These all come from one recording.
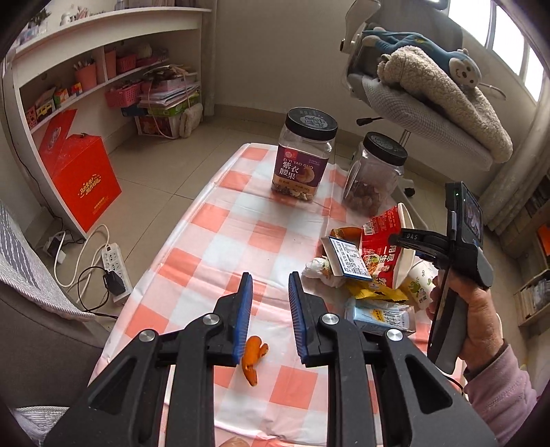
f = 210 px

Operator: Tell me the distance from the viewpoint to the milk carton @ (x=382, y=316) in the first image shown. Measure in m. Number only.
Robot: 0.265
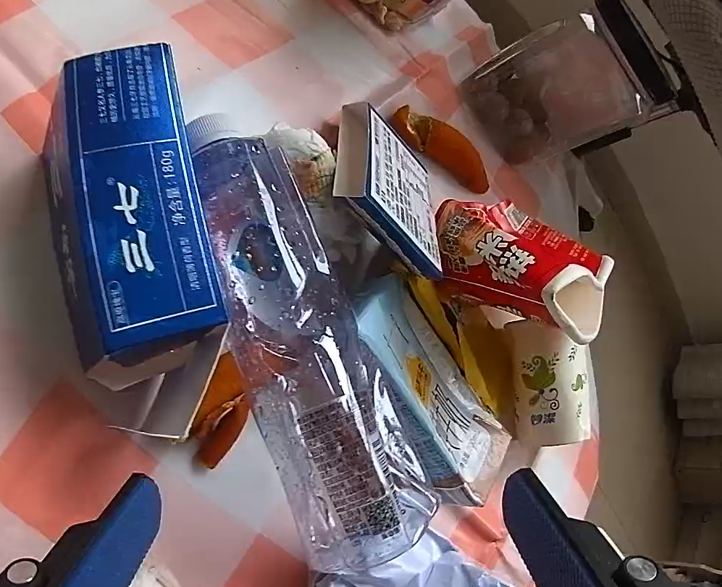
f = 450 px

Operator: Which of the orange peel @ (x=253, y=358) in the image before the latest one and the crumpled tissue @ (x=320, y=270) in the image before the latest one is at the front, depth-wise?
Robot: orange peel
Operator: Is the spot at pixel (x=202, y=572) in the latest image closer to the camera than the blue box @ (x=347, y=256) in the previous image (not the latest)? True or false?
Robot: true
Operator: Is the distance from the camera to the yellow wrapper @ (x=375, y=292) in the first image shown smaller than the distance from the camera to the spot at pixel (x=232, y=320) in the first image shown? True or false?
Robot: false
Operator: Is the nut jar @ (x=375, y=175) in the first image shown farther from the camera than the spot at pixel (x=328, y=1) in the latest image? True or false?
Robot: true
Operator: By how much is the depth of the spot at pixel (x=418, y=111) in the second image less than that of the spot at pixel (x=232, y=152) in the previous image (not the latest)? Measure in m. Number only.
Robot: 0.705
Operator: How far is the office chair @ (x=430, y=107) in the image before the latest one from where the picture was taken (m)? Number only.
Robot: 0.337
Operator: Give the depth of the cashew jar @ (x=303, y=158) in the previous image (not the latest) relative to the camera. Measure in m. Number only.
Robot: 0.356
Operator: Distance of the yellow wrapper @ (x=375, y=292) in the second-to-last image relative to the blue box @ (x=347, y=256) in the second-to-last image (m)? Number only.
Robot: 0.073
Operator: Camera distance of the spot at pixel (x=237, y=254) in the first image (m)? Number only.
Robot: 0.343
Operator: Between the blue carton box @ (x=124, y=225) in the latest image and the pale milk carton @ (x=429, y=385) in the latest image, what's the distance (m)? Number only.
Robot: 0.156
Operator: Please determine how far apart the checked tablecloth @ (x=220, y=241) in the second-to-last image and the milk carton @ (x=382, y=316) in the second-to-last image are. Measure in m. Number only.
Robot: 0.289
